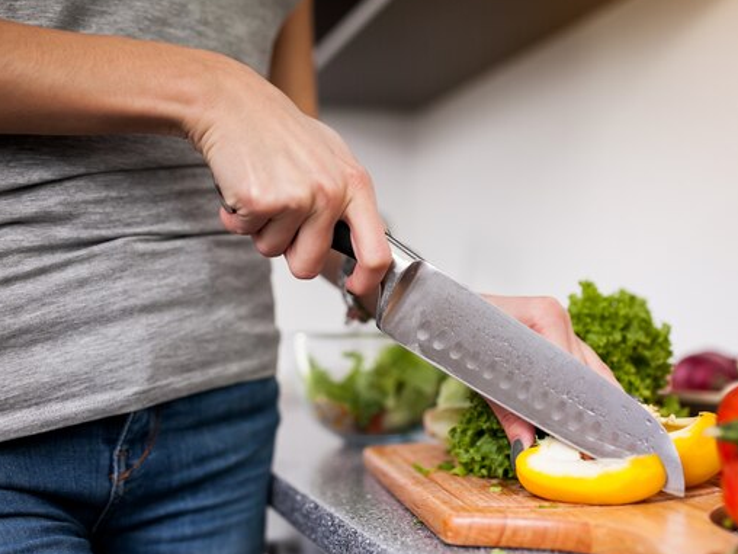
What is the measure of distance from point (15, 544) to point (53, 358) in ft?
0.49

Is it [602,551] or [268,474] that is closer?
[602,551]

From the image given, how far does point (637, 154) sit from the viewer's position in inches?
61.9

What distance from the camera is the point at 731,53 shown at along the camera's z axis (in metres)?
1.34

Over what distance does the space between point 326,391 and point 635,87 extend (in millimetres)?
834

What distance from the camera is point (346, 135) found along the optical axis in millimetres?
2523

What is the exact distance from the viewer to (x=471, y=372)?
686 millimetres

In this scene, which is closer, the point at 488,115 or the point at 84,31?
the point at 84,31

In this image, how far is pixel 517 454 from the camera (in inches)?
28.1

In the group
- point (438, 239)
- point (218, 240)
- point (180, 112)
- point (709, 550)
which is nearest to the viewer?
point (709, 550)

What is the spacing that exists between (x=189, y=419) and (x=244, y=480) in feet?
0.38

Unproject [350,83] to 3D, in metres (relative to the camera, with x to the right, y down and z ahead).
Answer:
(-0.05, -0.52, 2.29)

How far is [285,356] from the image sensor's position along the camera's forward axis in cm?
204

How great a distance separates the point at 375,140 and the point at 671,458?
78.6 inches

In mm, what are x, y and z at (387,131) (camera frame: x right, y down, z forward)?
(56, -444, 2587)

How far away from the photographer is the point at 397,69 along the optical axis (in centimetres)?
215

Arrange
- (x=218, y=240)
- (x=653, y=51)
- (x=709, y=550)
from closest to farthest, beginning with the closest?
1. (x=709, y=550)
2. (x=218, y=240)
3. (x=653, y=51)

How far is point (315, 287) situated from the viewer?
250cm

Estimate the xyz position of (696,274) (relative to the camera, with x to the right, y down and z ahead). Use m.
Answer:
(0.56, 0.00, 1.43)

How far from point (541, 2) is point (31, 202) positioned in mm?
1215

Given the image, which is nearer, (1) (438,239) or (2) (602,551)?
(2) (602,551)

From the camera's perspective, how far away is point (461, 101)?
2324mm

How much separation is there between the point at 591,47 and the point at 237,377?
1179 millimetres
